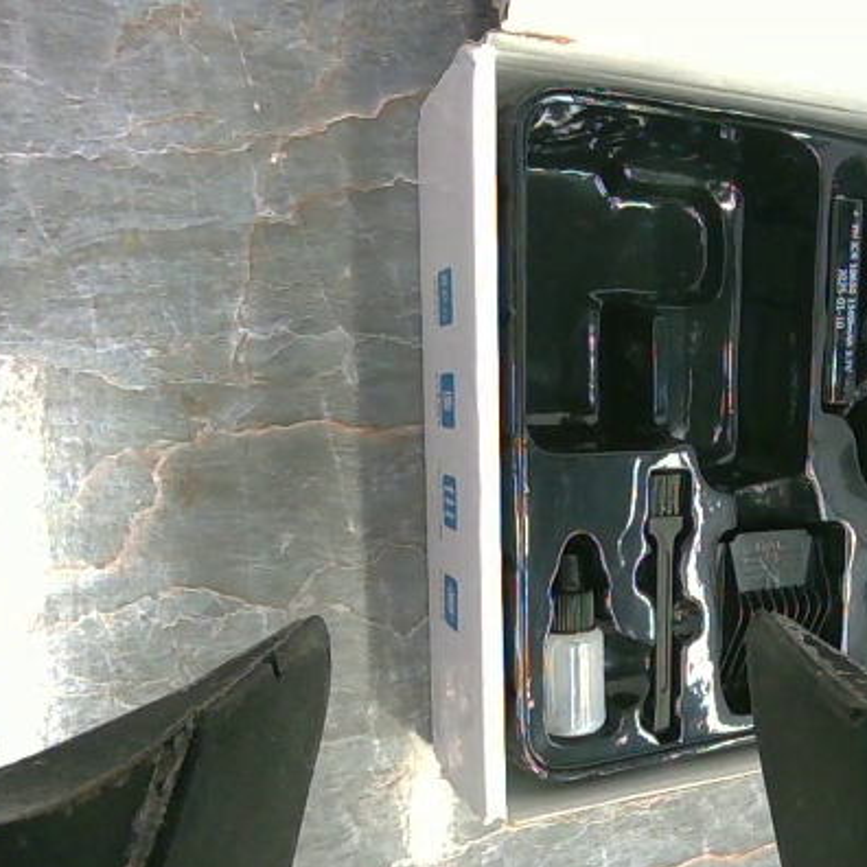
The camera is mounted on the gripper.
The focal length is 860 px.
Q: Determine whether the small bottle @ x=574, y=657 lies to the left or right of the gripper fingers in image coordinates.
A. left
B. right
A: B
Q: Relative to the brush @ x=666, y=592, is the gripper on the right or the left in this photo?
A. right
B. left
A: B
